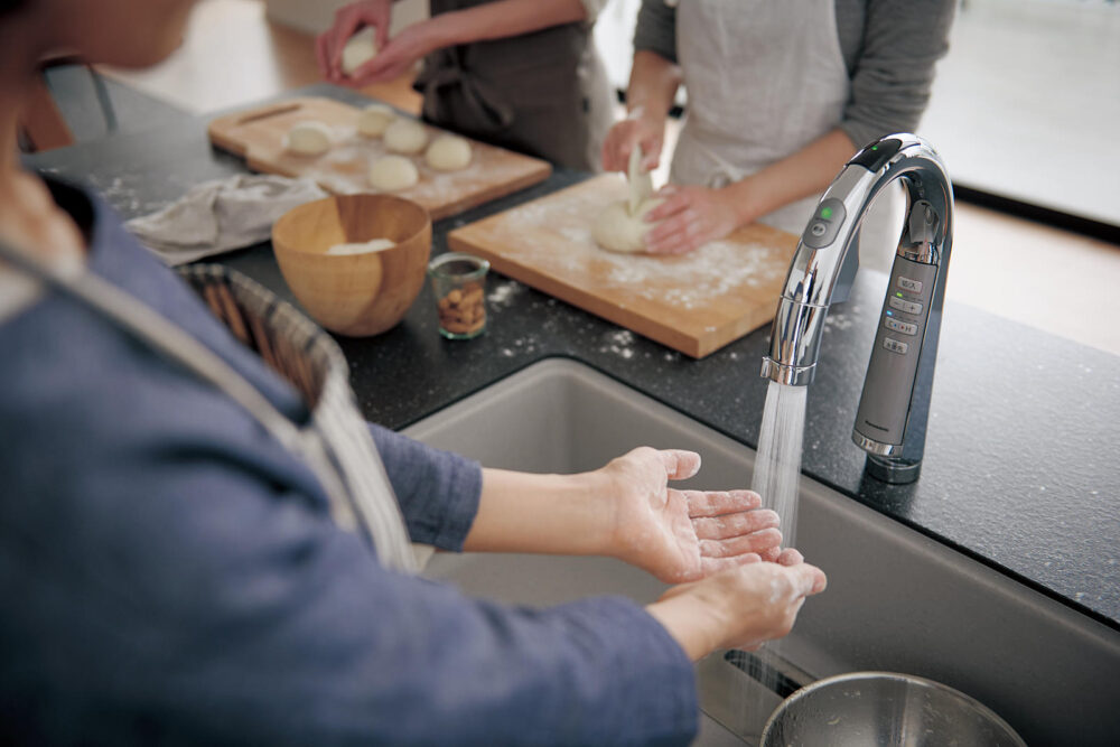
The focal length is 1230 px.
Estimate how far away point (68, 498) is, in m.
0.725
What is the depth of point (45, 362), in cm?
73.0
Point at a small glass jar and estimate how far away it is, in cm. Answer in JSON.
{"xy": [459, 293], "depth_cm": 138.0}
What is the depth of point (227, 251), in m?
1.601
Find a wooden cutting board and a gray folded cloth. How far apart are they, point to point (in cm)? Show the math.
Wooden cutting board: at (636, 281), depth ≈ 148.7 cm
Gray folded cloth: at (221, 216), depth ≈ 160.7 cm
Gap in the image plane ≈ 54.4 cm
Depth gap = 160.7 − 148.7 = 12.0 cm
Distance = √(gap in the image plane² + depth gap²) = √(54.4² + 12.0²) = 55.7 cm
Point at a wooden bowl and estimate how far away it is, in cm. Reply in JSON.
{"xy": [354, 274], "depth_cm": 133.1}
